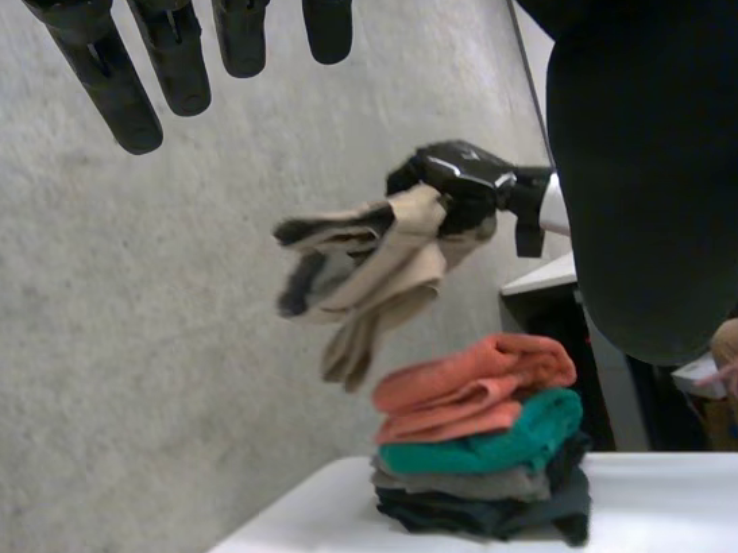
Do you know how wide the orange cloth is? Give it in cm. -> Approximately 8.8 centimeters.
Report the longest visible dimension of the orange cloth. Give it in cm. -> Around 24.3 centimeters, longest side.
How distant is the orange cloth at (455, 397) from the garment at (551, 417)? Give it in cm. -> Just about 10.7 centimeters.
